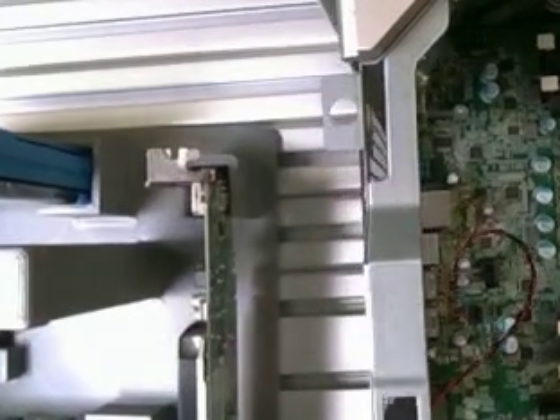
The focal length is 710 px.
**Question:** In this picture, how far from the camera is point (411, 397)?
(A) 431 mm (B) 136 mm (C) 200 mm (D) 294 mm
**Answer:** C

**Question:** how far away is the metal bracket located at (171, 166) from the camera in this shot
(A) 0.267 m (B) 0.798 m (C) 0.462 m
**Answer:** A

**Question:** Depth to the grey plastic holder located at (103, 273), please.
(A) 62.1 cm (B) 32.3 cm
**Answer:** B

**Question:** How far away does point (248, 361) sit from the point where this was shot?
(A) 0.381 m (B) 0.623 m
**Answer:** A

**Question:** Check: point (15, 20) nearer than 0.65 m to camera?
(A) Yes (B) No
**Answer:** A

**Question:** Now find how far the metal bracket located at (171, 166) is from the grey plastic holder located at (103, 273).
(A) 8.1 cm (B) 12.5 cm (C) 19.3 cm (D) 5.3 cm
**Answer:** A

